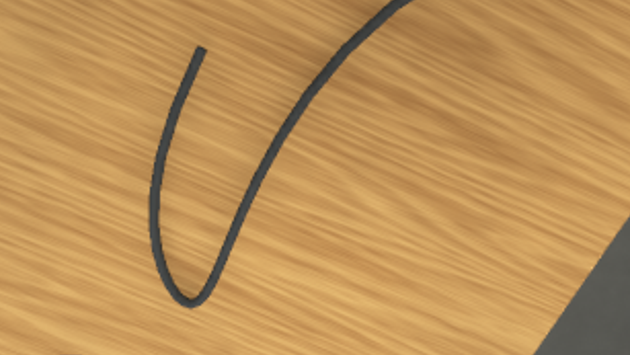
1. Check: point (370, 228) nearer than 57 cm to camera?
yes
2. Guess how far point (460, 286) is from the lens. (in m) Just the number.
0.283
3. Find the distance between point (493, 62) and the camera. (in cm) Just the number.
24.8
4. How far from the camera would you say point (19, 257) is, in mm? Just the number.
278
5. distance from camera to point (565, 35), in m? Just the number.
0.245
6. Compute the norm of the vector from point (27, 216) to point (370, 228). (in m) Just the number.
0.157
